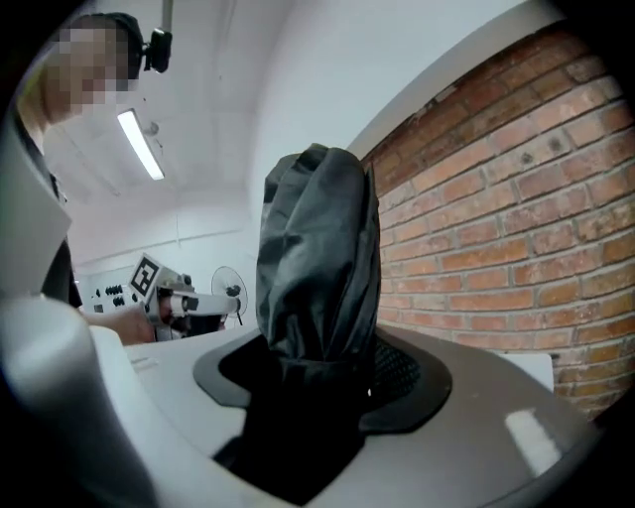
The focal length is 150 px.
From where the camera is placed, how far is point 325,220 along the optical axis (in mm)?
80

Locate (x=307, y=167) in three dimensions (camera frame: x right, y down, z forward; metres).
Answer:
(-0.009, -0.055, 0.090)

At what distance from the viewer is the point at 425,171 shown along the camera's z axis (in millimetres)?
345

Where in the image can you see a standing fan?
(226, 283)

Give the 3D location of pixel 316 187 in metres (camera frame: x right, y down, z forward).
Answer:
(-0.003, -0.037, 0.082)

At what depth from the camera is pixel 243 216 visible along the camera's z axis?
2.730 metres

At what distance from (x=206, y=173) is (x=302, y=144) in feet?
8.795

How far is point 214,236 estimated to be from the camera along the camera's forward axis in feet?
8.013

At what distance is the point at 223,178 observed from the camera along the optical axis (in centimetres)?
244.8

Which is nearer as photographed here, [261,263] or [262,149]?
[261,263]

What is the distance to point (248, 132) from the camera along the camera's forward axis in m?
1.690

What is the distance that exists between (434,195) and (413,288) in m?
0.296

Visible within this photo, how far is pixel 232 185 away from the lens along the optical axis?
2.713 metres

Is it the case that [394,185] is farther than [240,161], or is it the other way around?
[240,161]

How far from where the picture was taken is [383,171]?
1.520ft

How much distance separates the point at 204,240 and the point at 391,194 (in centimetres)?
303.7

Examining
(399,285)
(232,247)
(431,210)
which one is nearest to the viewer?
(431,210)

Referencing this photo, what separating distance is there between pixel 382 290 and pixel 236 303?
52.5 cm
